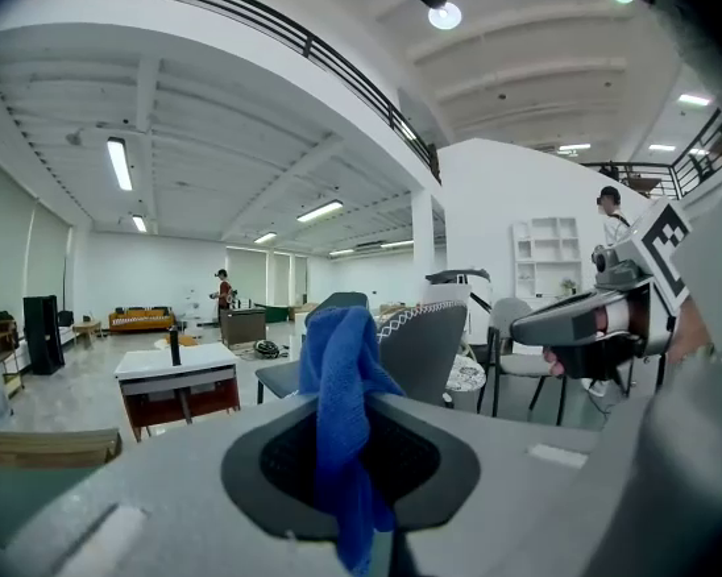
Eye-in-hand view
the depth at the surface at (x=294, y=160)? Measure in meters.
That's 2.394 m.
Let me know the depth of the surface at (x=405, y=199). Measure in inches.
Roughly 141.9 in from the viewpoint.
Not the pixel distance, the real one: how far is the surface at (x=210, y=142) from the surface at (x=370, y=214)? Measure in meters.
Somewhere around 3.163 m.
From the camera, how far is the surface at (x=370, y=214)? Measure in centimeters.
That's 416.2 cm.
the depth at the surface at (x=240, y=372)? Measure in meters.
The camera is 2.360 m from the surface at (x=240, y=372).
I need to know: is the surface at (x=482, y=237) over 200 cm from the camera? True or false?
true
